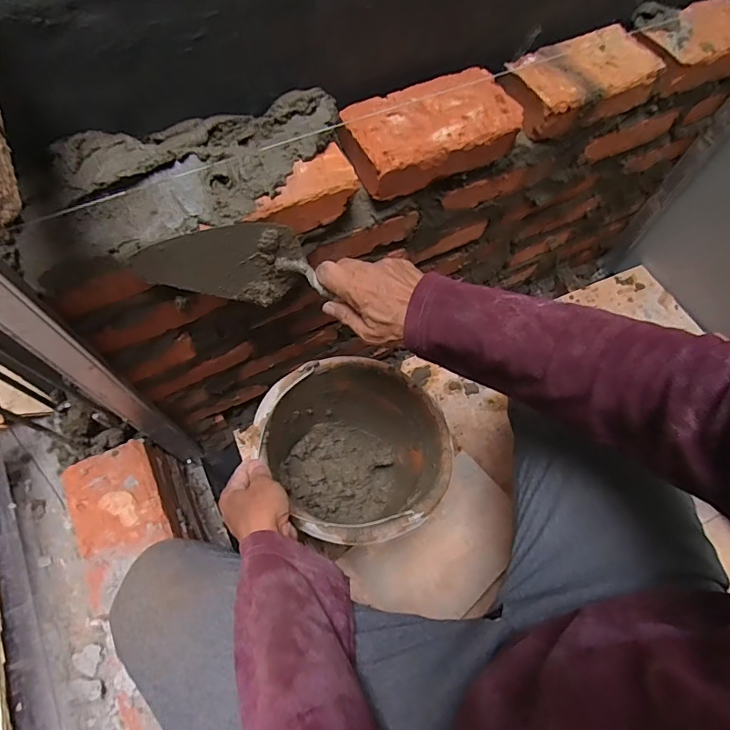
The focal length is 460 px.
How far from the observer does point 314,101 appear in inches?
17.76

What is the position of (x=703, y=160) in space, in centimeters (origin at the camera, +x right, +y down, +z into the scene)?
(54.6, -33.0, 73.5)

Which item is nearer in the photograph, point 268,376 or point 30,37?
point 30,37

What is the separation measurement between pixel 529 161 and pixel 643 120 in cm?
20.1

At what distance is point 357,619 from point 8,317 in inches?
15.32

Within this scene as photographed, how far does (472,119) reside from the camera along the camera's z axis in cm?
49.7

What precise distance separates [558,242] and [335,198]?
21.07 inches

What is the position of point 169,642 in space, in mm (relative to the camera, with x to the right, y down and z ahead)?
(-165, 234, 385)

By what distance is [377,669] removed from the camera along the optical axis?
390mm

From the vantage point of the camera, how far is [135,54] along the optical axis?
37.6cm

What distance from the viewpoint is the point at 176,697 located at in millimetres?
368

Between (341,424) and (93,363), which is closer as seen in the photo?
(93,363)

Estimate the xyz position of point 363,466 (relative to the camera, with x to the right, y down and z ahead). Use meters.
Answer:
(-0.003, 0.156, 0.700)

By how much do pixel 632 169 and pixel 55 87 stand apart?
76.3cm

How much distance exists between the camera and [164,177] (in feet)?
1.333

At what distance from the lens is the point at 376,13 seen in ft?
1.446

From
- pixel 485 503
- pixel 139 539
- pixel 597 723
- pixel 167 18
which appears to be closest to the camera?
pixel 597 723

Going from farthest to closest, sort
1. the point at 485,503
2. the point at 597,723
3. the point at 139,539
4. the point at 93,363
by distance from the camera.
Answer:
1. the point at 485,503
2. the point at 139,539
3. the point at 93,363
4. the point at 597,723

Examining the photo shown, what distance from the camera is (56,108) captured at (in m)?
0.376

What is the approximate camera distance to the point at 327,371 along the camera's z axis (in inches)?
24.88

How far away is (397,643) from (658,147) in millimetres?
784

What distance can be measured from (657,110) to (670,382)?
0.507 m
